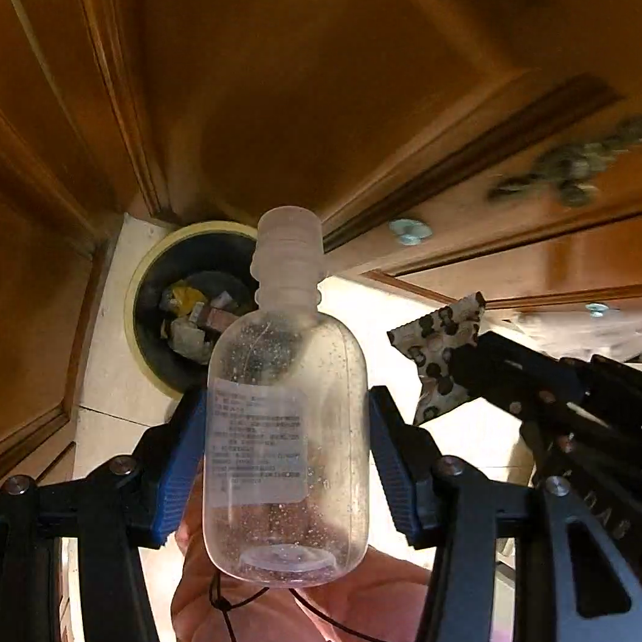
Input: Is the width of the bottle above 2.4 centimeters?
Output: Yes.
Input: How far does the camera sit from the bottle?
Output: 9.1 centimeters.
